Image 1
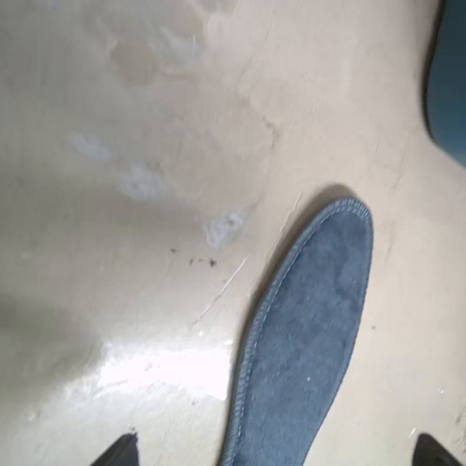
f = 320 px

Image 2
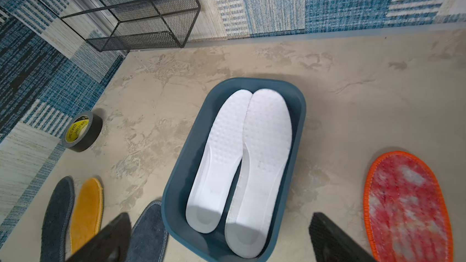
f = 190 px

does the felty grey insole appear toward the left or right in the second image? left
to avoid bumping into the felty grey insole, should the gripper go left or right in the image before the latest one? left
